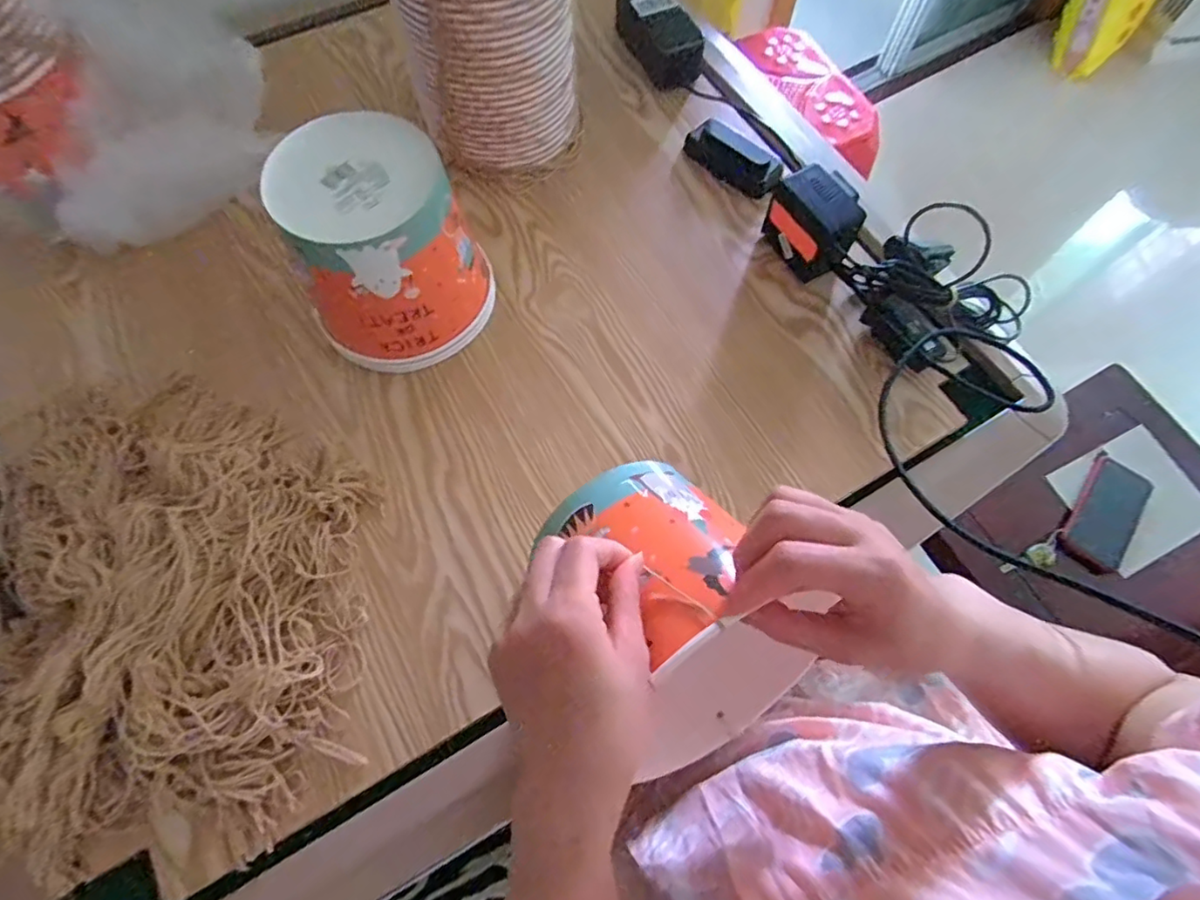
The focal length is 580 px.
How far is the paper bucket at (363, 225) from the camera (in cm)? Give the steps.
Opposite edges: (316, 118), (436, 364)
True size ~ 23.3 cm
Size in pixels = sqrt((436 - 316)**2 + (364 - 118)**2) = 274 px
Depth = focal length * true size / size in pixels = 580 * 23.3 / 274 = 49.3 cm
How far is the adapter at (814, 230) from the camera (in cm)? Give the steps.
Opposite edges: (779, 181), (846, 256)
True size ~ 9.5 cm
Size in pixels = sqrt((846 - 779)**2 + (256 - 181)**2) = 101 px
Depth = focal length * true size / size in pixels = 580 * 9.5 / 101 = 54.6 cm
